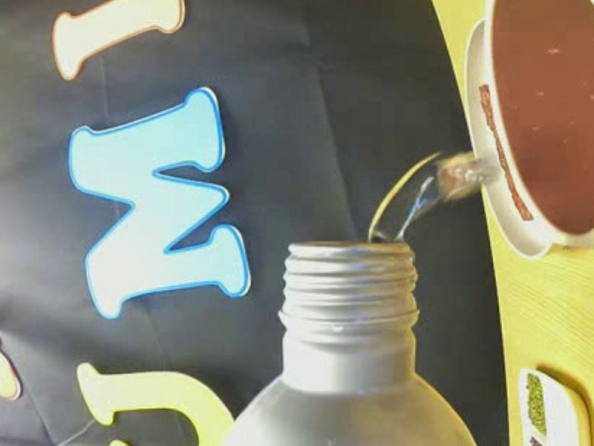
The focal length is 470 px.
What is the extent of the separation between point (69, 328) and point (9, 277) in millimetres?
178

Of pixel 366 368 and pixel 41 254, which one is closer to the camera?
pixel 366 368

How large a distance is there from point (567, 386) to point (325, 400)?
11.62 inches

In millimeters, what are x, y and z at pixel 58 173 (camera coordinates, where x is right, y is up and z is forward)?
(-402, 108, 725)

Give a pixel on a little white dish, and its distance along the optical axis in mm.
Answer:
[552, 443], 282 mm

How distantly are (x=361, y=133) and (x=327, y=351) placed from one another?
551 millimetres

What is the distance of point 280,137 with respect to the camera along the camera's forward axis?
634mm

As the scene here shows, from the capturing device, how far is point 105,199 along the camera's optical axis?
698 mm

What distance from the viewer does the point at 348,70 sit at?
61.6cm

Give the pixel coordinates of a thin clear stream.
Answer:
[423,194]

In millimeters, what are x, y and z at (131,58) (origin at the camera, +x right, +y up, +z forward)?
(-271, 313, 698)

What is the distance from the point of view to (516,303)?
397 millimetres

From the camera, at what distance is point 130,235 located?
0.682 metres

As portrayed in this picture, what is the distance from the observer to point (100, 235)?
0.700m

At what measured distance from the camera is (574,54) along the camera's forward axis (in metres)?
0.102

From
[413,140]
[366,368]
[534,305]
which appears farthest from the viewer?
[413,140]

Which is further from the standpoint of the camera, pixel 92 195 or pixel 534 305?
pixel 92 195

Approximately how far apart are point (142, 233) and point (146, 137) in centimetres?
16.3

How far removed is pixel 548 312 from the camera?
1.053 ft
